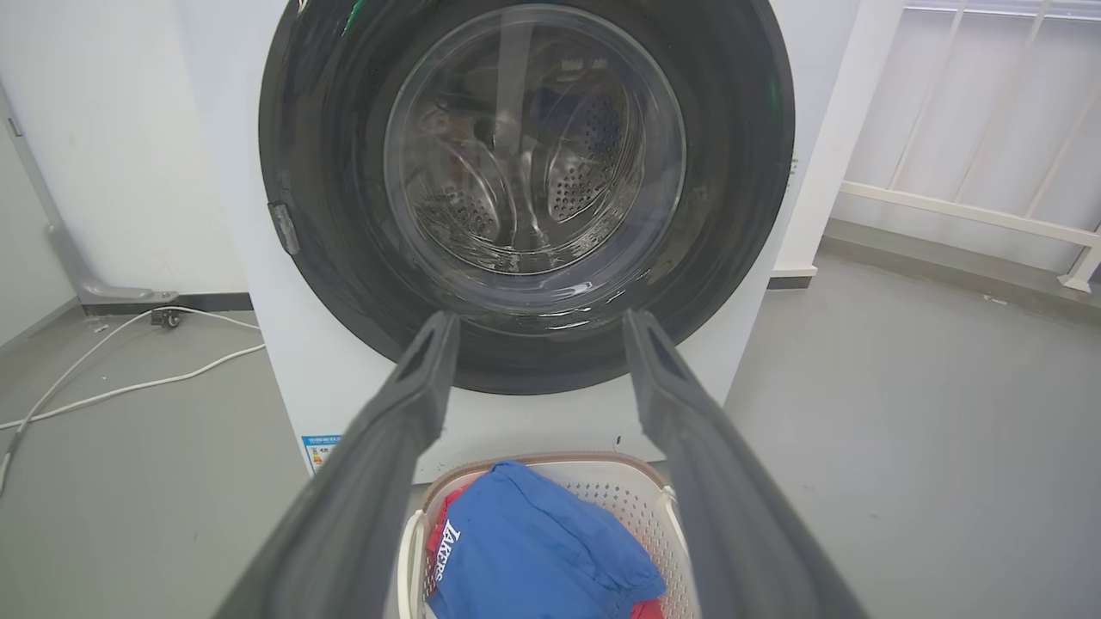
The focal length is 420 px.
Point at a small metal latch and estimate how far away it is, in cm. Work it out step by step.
Position in the image: (280, 216)
Endpoints: (276, 202), (294, 254)
Apparent size = √((294 - 276)² + (254 - 202)²) = 55 px
True size ≈ 4.8 cm
Distance from the camera = focal length × true size / apparent size = 420 × 4.8 / 55 = 36.7 cm
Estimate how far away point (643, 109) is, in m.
0.430
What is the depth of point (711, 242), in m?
0.457
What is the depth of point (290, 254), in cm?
39.7
